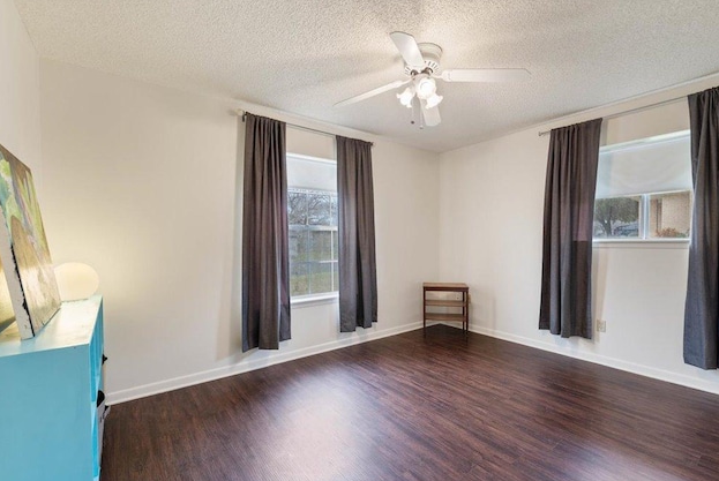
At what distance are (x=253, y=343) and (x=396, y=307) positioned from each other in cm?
206

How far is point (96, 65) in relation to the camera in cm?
243

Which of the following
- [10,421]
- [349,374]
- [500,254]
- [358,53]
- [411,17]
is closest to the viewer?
[10,421]

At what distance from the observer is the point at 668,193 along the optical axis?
2918 mm

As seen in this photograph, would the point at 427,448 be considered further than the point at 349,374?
No

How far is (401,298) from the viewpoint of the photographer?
449cm

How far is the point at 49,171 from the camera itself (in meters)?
2.32

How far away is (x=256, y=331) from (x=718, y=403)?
391 cm

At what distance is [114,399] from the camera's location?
2.51m

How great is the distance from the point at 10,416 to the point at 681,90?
4.71m

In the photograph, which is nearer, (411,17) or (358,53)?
(411,17)

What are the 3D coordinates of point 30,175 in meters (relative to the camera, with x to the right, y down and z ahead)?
(-1.88, -0.37, 1.82)

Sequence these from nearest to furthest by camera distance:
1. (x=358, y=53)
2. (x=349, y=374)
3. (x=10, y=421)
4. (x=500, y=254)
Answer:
(x=10, y=421), (x=358, y=53), (x=349, y=374), (x=500, y=254)

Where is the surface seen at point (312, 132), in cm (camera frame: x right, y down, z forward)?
(-54, -124, 363)

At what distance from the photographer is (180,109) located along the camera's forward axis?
112 inches

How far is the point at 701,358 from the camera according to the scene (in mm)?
2597

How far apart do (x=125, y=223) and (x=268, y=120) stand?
158 cm

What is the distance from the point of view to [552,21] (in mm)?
1961

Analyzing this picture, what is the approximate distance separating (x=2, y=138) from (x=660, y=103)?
4798 mm

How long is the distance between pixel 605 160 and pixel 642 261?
3.52 ft

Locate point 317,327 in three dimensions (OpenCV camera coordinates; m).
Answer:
(-0.48, 1.01, 3.68)

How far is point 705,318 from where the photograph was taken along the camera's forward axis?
255cm

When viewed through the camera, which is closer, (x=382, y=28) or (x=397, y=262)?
(x=382, y=28)
